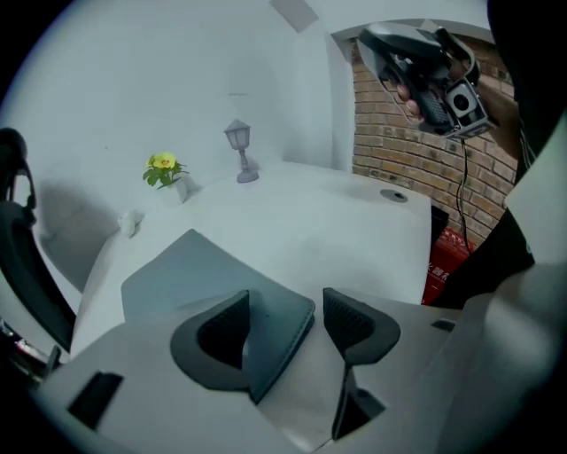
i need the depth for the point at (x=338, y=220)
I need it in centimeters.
Approximately 20.2 cm.
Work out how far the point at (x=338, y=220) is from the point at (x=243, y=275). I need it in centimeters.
Approximately 15.9 cm.
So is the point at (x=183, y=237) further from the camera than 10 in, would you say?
No.
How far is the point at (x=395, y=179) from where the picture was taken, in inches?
Approximately 22.2 in.
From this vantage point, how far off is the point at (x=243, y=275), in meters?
Approximately 0.127 m.
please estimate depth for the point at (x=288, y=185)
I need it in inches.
Approximately 13.3 in.
